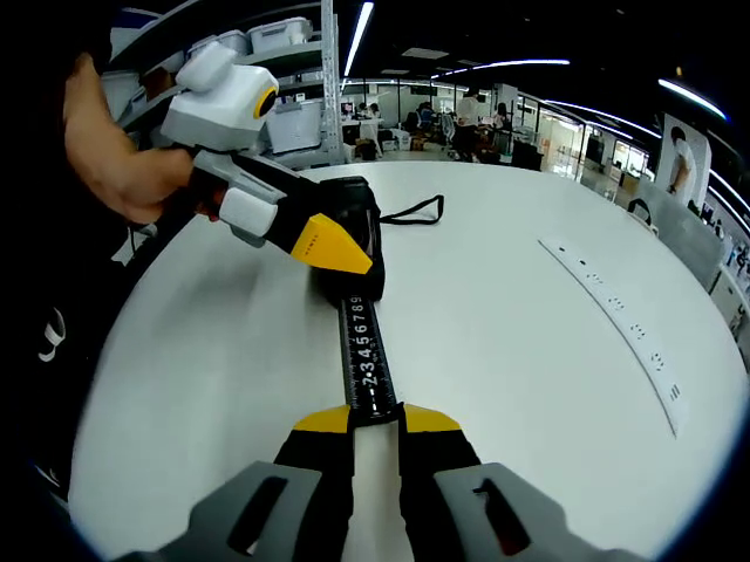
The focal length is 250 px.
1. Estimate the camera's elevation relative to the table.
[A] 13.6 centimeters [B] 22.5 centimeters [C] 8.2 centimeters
A
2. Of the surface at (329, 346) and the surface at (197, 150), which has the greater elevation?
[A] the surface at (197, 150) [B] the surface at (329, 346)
A
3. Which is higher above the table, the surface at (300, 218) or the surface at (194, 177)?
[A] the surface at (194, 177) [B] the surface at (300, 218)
A
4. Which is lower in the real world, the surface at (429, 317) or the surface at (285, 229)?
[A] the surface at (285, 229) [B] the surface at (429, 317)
B
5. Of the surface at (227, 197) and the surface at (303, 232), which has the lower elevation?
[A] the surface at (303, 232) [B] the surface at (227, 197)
A
